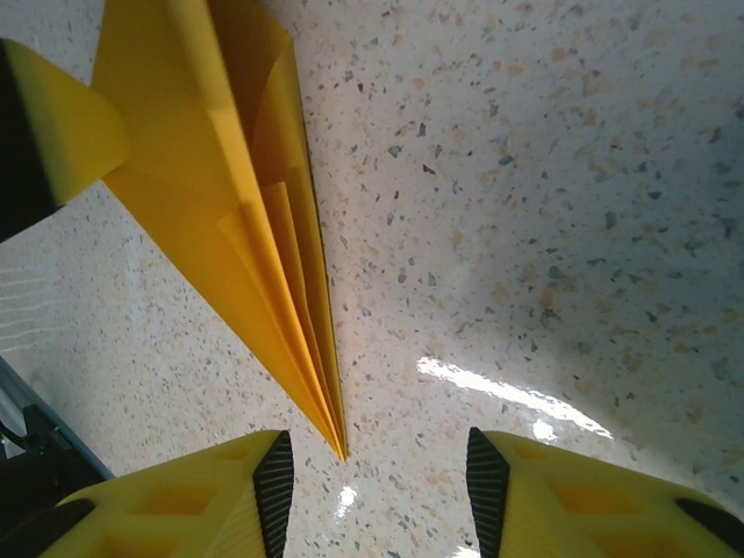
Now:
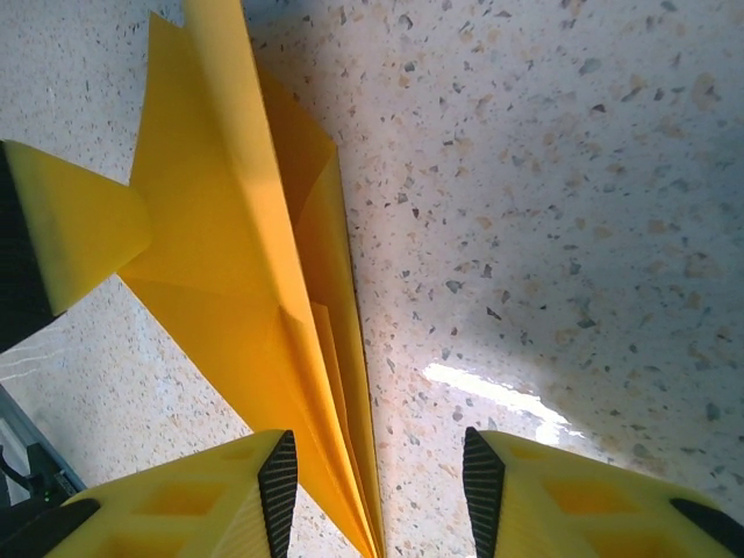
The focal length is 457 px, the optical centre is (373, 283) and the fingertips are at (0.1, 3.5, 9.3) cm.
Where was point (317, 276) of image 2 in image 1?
[275, 157]
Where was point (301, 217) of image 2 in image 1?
[259, 109]
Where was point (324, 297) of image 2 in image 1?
[282, 177]
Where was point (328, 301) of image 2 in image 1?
[285, 180]
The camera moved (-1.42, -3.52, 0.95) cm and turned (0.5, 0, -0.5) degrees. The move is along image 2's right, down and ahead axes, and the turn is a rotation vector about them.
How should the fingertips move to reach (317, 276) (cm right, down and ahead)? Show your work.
In image 1: (275, 157)
Lens distortion: small
Without the rotation = (275, 157) rotated by (-0.5, 0, 0.5) degrees = (276, 160)
Disparity in y = 160 - 276 = -116 px
Pixels from centre = 160 - 283 = -123 px
Depth = (focal length * move down - pixels from centre * move ahead) / disparity = (457 * (-3.52) - (-123) * 0.95) / (-116) = (-1608.64 - (-116.85)) / (-116) = -1491.79 / (-116) = 12.9 cm
Right of the camera = (x - centre x) * depth / focal length = (317 - 373) * 12.9 / 457 = -1.6 cm
Down from the camera = (y - centre y) * depth / focal length = (276 - 283) * 12.9 / 457 = -0.2 cm
From the fingertips = (right, down, depth) - fingertips = (-1.6, -0.2, 12.9) - (0.1, 3.5, 9.3) = (-1.7, -3.7, 3.6) cm
Would closing now pinch that exact spot? no
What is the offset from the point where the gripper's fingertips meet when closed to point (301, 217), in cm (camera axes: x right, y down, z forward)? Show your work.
In image 1: (259, 109)
Lens distortion: small
Without the rotation = (259, 109) rotated by (-0.5, 0, 0.5) degrees = (261, 113)
Disparity in y = 113 - 217 = -104 px
Pixels from centre = 113 - 283 = -170 px
Depth = (focal length * move down - pixels from centre * move ahead) / disparity = (457 * (-3.52) - (-170) * 0.95) / (-104) = (-1608.64 - (-161.5)) / (-104) = -1447.14 / (-104) = 13.9 cm
Right of the camera = (x - centre x) * depth / focal length = (301 - 373) * 13.9 / 457 = -2.2 cm
Down from the camera = (y - centre y) * depth / focal length = (217 - 283) * 13.9 / 457 = -2.0 cm
From the fingertips = (right, down, depth) - fingertips = (-2.2, -2.0, 13.9) - (0.1, 3.5, 9.3) = (-2.3, -5.5, 4.6) cm
Would closing now pinch that exact spot? no
